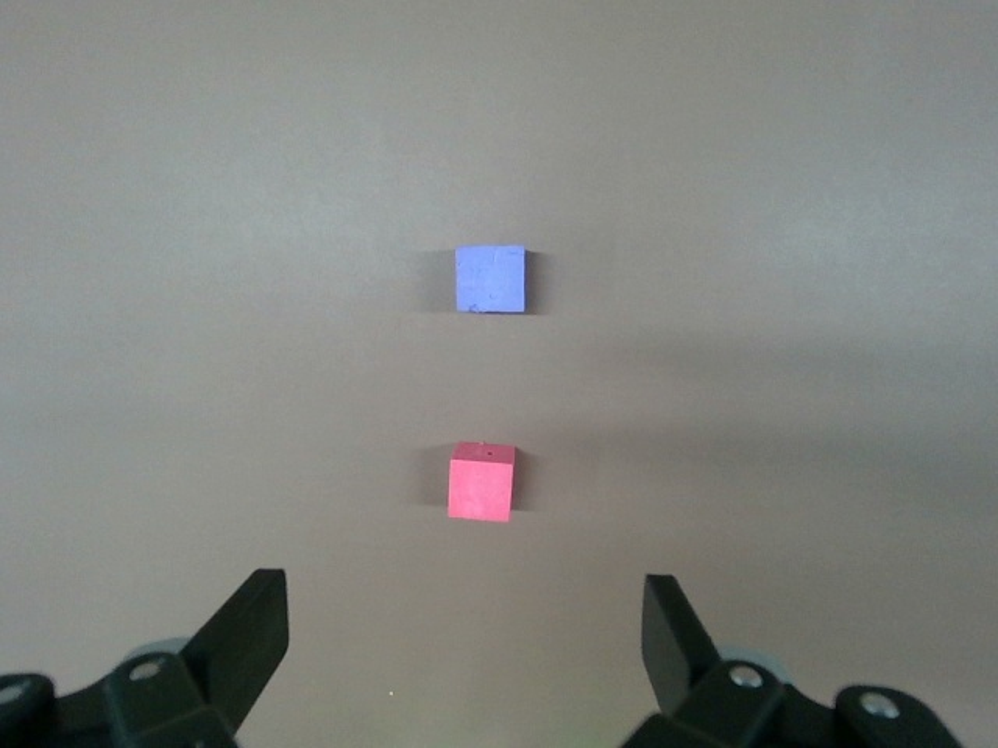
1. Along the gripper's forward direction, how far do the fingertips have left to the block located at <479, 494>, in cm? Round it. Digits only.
41
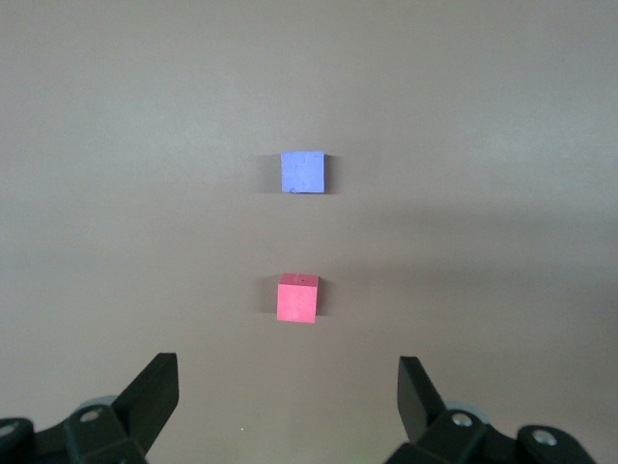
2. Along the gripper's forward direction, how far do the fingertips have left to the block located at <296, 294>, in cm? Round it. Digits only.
41
